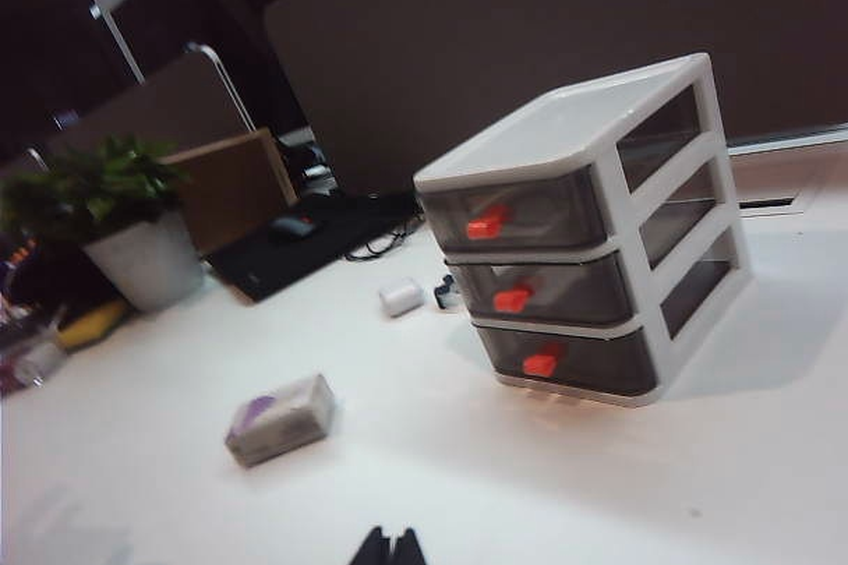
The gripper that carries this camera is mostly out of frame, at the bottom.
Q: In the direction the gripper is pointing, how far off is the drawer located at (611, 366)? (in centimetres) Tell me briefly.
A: 23.9 cm more.
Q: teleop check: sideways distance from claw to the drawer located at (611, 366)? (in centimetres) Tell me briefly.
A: Probably 9.6 cm to the right.
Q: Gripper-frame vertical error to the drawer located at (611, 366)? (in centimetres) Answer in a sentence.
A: Move 14.2 cm down.
